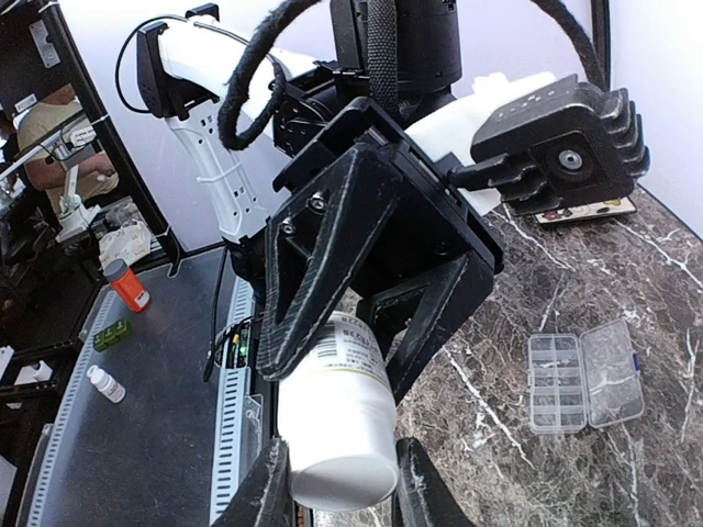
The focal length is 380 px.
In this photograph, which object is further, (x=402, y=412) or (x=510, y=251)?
(x=510, y=251)

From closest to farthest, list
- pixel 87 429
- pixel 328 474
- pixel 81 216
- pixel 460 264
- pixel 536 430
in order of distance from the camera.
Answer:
1. pixel 328 474
2. pixel 460 264
3. pixel 536 430
4. pixel 87 429
5. pixel 81 216

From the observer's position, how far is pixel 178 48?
0.30 meters

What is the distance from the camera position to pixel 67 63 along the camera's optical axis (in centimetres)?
49.2

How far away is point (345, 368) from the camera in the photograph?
3.82 inches

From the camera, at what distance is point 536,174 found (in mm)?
104

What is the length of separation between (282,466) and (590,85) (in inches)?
4.97

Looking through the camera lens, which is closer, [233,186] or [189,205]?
[233,186]

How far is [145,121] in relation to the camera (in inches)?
24.22

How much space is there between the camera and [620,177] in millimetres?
85

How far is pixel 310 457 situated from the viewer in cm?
7.8

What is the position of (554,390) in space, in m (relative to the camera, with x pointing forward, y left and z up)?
(0.369, -0.244, -0.144)

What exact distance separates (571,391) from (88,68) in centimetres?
90.6

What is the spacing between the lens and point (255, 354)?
541 millimetres

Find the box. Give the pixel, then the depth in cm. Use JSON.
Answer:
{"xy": [584, 379], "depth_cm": 36.9}

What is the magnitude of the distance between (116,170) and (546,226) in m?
0.81

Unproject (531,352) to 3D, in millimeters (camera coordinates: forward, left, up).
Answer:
(413, -233, -108)

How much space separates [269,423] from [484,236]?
0.39 meters
